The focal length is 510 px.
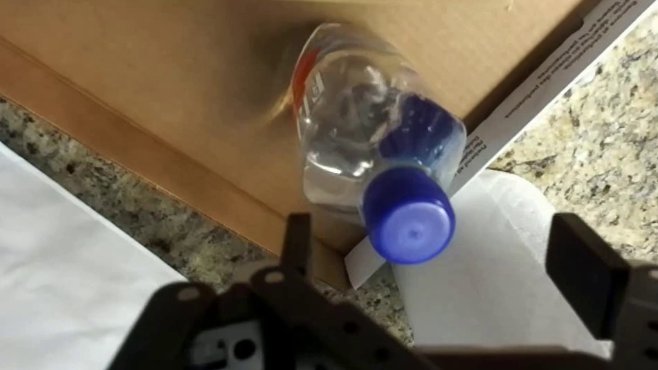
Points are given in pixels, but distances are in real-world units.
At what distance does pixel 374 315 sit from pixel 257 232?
0.489 ft

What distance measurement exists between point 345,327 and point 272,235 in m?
0.259

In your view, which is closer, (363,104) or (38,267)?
(363,104)

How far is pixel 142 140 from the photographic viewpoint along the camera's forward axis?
320mm

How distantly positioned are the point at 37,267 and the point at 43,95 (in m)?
0.102

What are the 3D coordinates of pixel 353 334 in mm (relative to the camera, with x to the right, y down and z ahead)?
(4, 27, 92)

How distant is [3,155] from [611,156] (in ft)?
1.320

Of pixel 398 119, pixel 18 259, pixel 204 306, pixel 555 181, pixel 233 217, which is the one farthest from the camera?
pixel 555 181

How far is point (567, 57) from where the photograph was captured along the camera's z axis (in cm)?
31.3

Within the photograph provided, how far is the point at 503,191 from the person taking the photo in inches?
13.38

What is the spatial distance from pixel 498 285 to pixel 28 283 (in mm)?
233

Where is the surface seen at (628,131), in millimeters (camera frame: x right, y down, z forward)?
(220, -39, 368)

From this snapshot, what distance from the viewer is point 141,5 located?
292mm

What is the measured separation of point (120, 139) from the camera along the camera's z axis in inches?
12.14

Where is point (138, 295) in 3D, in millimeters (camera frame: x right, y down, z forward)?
(-104, 61, 280)

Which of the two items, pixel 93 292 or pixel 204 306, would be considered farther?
pixel 93 292

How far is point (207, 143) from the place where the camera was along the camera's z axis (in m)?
0.336

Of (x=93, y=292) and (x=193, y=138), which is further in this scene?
(x=193, y=138)

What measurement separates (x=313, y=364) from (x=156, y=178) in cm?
23.8

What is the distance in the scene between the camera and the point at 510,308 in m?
0.258

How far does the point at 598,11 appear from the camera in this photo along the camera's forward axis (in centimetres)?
31.4

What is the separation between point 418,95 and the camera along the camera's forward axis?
0.205 m

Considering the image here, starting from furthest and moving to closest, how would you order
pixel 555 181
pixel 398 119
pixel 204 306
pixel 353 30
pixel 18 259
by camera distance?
1. pixel 555 181
2. pixel 353 30
3. pixel 18 259
4. pixel 398 119
5. pixel 204 306
